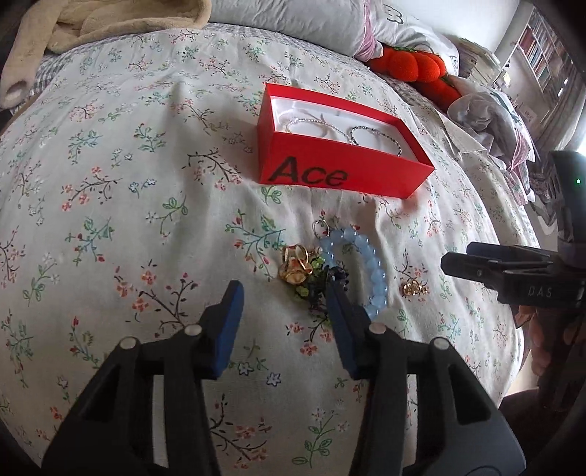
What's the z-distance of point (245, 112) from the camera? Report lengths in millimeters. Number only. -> 240
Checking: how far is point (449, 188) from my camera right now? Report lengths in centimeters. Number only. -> 32.1
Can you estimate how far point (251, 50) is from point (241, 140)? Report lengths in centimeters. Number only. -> 27.7
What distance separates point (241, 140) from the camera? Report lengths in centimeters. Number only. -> 21.3
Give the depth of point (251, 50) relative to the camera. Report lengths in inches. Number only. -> 12.8
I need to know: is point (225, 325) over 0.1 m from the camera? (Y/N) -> N
